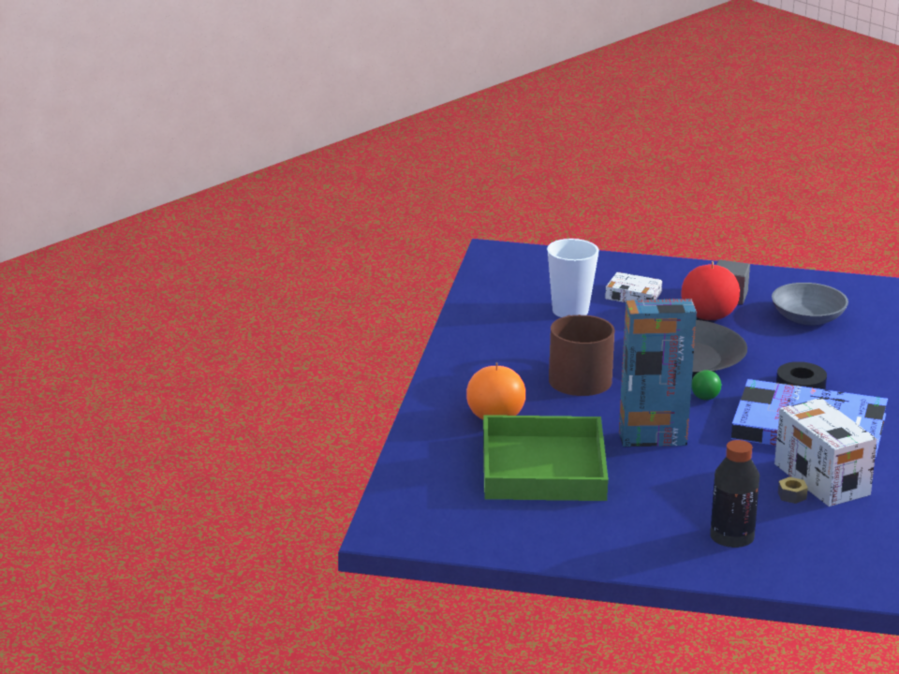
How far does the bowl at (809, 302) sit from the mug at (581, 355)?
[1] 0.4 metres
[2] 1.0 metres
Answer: 1
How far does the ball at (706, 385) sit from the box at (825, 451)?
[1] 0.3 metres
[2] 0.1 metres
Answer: 1
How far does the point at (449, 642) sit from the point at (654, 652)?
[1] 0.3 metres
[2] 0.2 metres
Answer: 1
